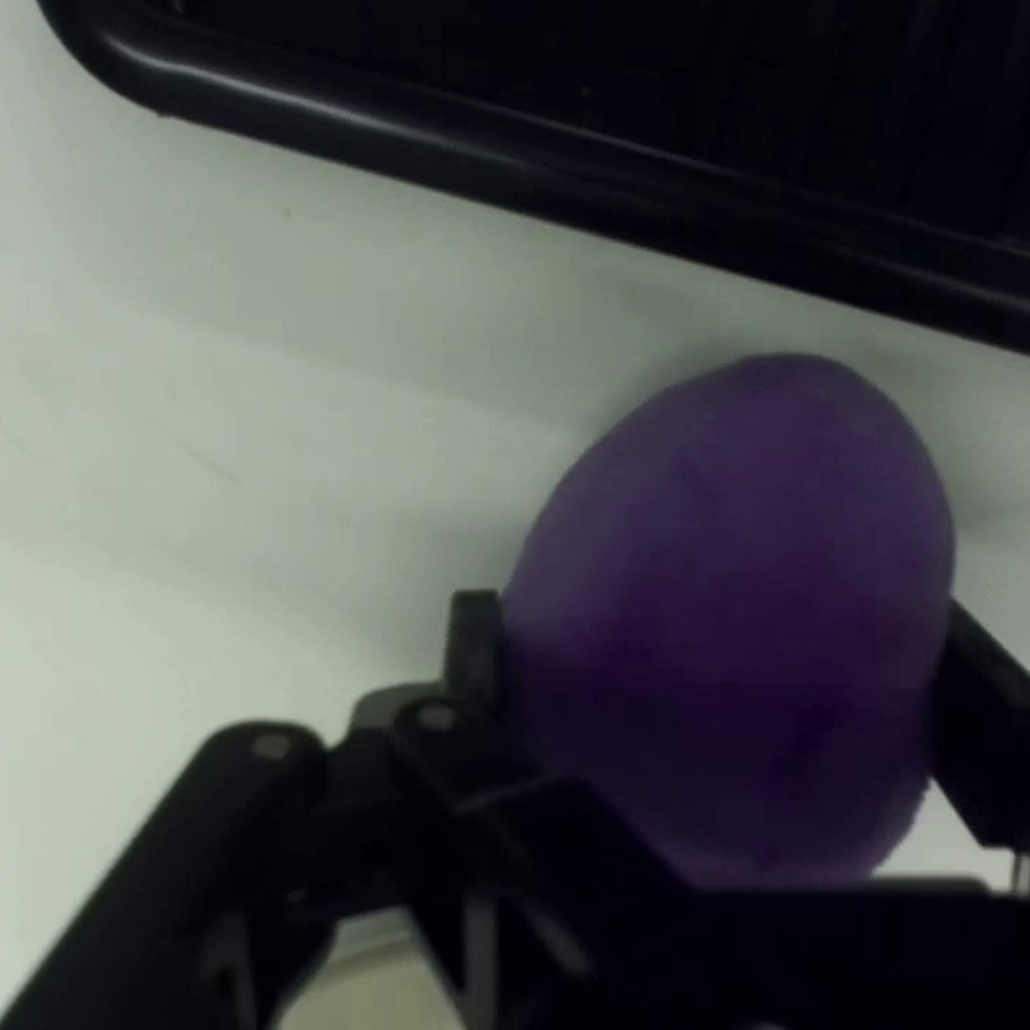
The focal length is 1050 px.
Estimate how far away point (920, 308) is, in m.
0.17
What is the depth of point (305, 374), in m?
0.20
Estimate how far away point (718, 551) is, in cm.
14.3
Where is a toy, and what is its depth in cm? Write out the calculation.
Position in the image: (754, 542)
Endpoints: (507, 620), (946, 620)
Span in pixels = 946 − 507 = 439 px
Real span ≈ 6.1 cm
Distance = focal length × real span ÷ span in pixels = 1050 × 6.1 ÷ 439 = 14.6 cm
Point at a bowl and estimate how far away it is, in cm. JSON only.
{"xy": [375, 986], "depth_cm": 16.4}
